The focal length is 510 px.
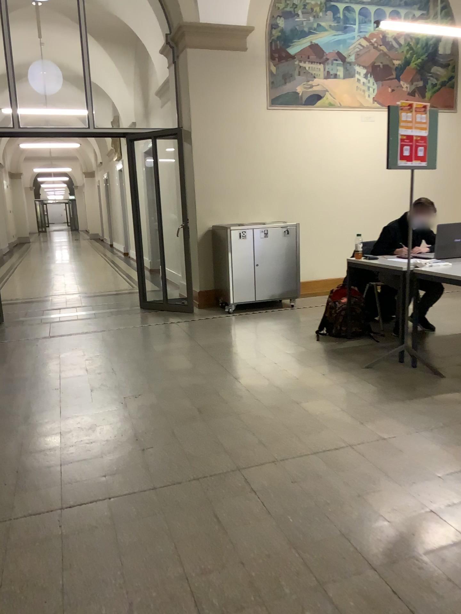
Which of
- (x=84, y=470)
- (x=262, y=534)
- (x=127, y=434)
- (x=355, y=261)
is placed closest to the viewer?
(x=262, y=534)

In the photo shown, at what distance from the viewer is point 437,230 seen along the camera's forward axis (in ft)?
15.1

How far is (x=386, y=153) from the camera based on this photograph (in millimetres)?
3477

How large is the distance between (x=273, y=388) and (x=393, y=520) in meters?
1.53

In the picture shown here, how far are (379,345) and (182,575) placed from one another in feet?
9.79

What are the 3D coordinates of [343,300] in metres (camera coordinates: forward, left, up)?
(4.61, -1.03, 0.00)

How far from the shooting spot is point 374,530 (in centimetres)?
190

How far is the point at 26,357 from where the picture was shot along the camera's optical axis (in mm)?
4375

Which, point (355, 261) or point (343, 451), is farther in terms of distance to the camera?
point (355, 261)

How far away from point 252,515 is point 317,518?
0.84ft

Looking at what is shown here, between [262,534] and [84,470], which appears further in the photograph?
[84,470]

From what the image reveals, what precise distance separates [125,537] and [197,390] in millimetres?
1536

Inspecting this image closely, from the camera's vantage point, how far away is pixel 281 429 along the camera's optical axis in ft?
9.18

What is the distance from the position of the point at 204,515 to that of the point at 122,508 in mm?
350

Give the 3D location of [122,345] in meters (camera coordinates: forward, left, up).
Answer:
(4.60, 0.97, -0.41)

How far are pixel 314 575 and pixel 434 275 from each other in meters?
2.50

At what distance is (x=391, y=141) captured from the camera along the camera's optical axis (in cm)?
345

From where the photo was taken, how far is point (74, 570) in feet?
5.80

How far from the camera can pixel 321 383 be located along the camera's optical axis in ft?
11.4

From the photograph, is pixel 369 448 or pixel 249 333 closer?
pixel 369 448

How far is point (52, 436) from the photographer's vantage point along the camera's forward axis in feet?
9.30

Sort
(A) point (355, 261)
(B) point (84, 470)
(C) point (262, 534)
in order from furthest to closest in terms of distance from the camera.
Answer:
(A) point (355, 261) → (B) point (84, 470) → (C) point (262, 534)

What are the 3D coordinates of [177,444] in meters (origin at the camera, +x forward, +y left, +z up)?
(2.68, 0.27, -0.76)
